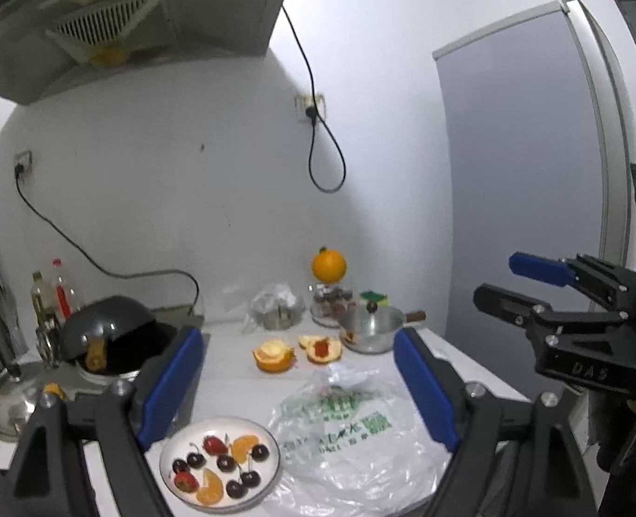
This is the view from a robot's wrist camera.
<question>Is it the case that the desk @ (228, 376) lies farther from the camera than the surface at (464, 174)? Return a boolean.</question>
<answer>False</answer>
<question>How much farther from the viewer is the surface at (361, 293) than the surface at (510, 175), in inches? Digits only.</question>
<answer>16.7</answer>
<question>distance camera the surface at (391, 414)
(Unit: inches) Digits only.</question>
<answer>17.5</answer>
